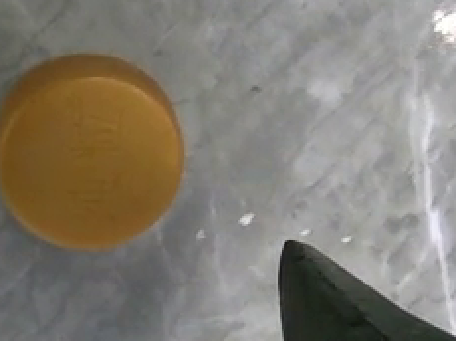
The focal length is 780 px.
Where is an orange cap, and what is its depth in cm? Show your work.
Location: (88, 137)
Edge pixels: (88, 56), (88, 248)
Span in pixels = 248 − 56 = 192 px
True span ≈ 4.0 cm
Depth = focal length × true span / span in pixels = 780 × 4.0 / 192 = 16.2 cm
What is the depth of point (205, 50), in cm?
16.5
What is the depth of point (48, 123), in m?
0.155
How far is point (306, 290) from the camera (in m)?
0.123
